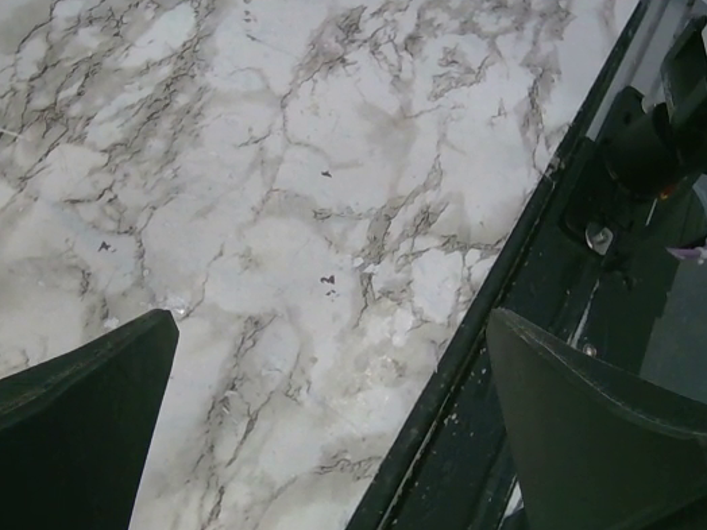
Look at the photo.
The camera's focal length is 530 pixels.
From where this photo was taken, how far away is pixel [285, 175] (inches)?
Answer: roughly 14.4 inches
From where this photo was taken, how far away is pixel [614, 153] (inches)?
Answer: roughly 17.8 inches
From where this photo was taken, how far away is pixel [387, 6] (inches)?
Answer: roughly 17.9 inches
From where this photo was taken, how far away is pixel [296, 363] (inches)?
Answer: roughly 12.8 inches
